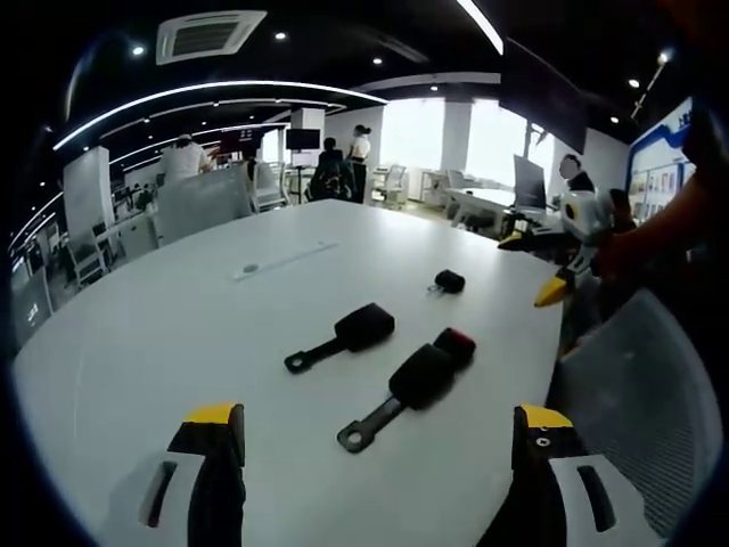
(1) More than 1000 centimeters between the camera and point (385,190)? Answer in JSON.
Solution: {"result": false}
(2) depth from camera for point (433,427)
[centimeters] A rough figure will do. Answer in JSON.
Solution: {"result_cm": 22}
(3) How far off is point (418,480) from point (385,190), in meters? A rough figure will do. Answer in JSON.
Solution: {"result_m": 5.25}
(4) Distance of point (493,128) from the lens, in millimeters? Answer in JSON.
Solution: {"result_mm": 3447}
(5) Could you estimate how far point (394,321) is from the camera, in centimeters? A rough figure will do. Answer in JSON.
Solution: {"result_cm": 34}
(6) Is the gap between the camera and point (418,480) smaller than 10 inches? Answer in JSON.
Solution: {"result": true}
